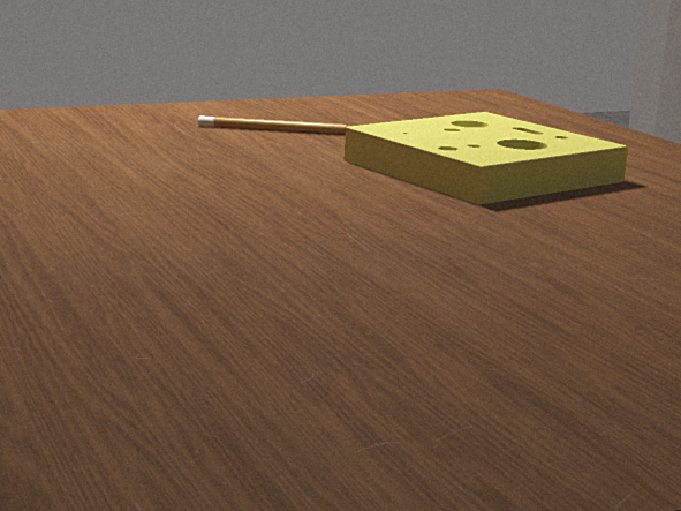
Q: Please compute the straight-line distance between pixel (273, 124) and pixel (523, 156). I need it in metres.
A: 0.245m.
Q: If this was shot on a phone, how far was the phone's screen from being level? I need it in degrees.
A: 73°.
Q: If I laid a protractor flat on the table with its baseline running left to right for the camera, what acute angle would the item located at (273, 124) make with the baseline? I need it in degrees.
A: 6°.
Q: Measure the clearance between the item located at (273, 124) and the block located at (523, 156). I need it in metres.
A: 0.065m.
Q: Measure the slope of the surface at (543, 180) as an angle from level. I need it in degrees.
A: 90°.
